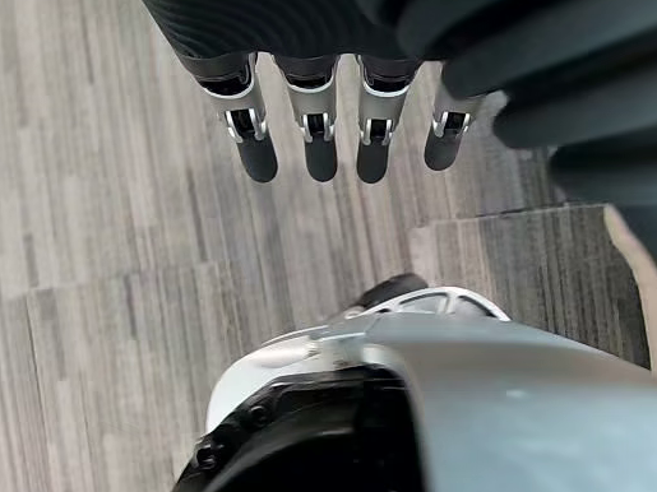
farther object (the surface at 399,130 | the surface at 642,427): The surface at 399,130
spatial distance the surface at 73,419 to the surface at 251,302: 33.6 cm
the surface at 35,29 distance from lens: 63.5 cm
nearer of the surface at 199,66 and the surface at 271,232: The surface at 199,66
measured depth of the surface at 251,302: 59.6 cm
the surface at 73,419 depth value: 62.6 cm
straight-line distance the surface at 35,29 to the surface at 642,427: 85.0 cm
